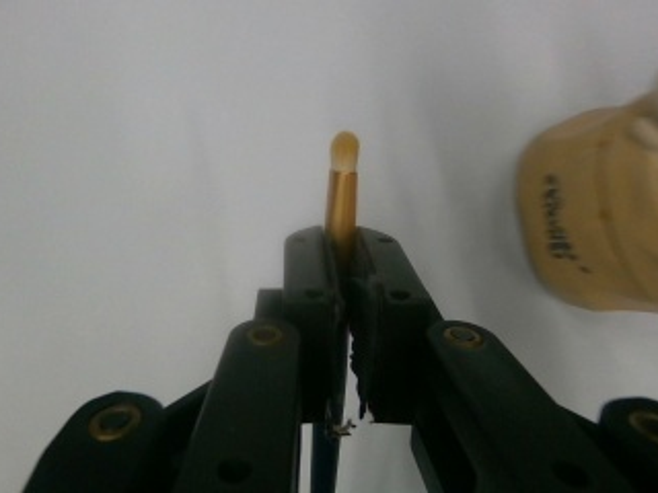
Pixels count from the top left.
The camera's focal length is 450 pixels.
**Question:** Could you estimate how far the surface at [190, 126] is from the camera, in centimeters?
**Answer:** 20.4 centimeters

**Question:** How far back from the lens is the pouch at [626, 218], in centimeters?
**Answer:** 14.5 centimeters

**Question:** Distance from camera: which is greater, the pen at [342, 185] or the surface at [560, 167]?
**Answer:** the surface at [560, 167]

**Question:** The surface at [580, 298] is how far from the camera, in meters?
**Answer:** 0.183 meters

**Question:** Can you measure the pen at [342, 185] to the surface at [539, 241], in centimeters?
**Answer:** 12.4 centimeters

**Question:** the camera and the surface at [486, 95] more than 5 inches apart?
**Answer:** yes

